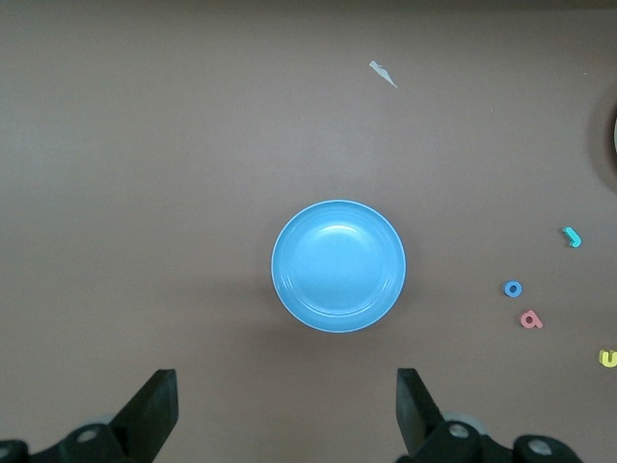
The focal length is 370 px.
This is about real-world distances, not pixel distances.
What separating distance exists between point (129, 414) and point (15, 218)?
0.623 m

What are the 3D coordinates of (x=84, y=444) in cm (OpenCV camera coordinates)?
(-6.1, 5.6, 9.9)

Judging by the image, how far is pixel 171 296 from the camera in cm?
58.2

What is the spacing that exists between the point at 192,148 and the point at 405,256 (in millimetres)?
356

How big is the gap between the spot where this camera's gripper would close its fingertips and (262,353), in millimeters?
441

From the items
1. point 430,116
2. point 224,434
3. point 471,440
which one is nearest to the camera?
point 471,440

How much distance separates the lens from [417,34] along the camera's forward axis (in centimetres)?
54.3

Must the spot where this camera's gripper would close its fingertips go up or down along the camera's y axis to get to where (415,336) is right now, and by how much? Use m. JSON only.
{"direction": "down", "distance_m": 0.093}

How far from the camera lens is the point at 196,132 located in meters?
0.563

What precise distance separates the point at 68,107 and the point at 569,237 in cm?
78.3

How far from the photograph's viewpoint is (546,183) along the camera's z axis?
554 millimetres

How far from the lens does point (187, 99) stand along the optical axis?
0.560 m

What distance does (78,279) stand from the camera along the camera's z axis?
58.4 cm

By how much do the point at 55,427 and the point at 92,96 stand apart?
1.735ft

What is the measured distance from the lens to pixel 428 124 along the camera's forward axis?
0.552 meters

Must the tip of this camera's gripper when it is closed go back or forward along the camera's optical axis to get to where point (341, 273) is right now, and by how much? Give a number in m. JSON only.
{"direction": "forward", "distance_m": 0.402}

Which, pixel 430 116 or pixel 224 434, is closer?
pixel 430 116

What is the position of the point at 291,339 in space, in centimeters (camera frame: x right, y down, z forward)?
(-3.1, 16.0, 58.0)

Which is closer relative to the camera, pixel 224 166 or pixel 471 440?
pixel 471 440

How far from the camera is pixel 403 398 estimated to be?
5.54 inches

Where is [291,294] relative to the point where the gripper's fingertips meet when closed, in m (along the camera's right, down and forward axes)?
(-0.019, 0.026, 0.398)

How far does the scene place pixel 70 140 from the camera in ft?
1.869

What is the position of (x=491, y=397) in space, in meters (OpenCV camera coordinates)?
(0.280, 0.252, 0.577)

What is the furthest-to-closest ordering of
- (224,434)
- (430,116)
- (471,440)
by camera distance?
1. (224,434)
2. (430,116)
3. (471,440)

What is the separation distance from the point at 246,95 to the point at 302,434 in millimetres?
532

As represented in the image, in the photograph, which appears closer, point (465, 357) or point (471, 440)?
point (471, 440)

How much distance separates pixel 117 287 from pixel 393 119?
498 millimetres
